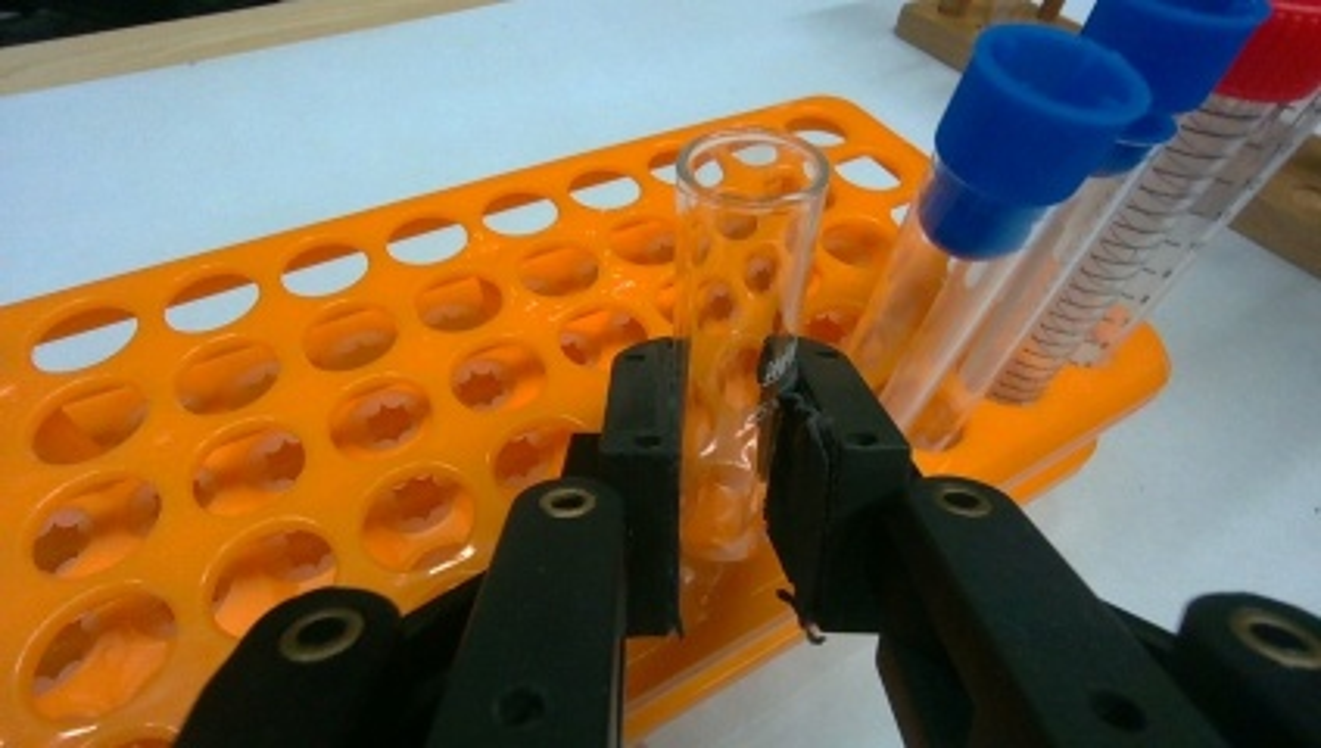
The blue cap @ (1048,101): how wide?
roughly 0.015 metres

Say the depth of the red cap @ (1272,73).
Around 0.081 metres.

